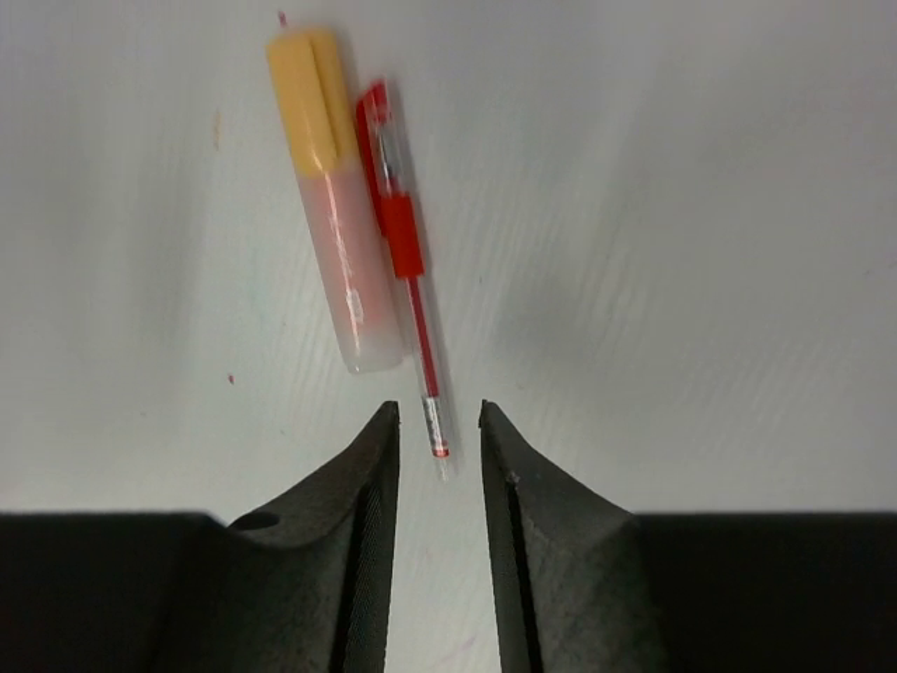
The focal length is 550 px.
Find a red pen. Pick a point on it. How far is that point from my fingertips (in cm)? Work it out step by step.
Where the fingertips would meet: pixel (438, 414), depth ≈ 14.9 cm
Red pen: pixel (381, 139), depth ≈ 18.4 cm
Forward = object depth - fingertip depth = 18.4 - 14.9 = 3.5 cm
Right of the fingertips ≈ -2.0 cm
Down from the fingertips ≈ -8.8 cm
Straight-line distance = sqrt(forward^2 + right^2 + down^2) = sqrt(3.5^2 + (-2.0)^2 + (-8.8)^2) = 9.7 cm
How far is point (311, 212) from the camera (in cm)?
19.0
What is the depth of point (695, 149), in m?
0.175
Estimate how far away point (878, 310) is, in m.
0.181
